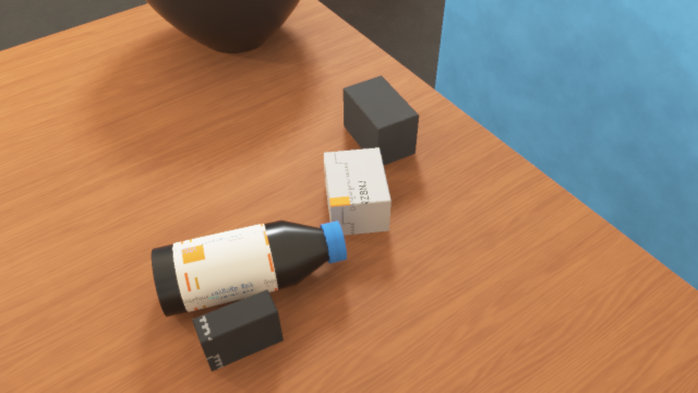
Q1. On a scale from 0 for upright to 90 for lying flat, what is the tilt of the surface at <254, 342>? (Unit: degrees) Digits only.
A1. 0

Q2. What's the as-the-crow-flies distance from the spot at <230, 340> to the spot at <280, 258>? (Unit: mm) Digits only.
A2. 65

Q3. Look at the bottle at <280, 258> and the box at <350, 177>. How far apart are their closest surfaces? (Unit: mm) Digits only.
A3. 9

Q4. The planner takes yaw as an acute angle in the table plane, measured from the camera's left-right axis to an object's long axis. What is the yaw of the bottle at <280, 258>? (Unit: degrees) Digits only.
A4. 16

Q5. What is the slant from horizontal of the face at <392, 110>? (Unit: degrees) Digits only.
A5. 0

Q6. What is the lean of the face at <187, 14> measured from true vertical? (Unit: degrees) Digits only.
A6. 21

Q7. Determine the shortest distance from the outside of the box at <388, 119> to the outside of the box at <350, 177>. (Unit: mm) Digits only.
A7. 12

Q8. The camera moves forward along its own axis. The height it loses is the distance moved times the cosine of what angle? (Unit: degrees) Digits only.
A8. 42

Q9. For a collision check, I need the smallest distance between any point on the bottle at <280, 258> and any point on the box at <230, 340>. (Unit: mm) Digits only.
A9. 12

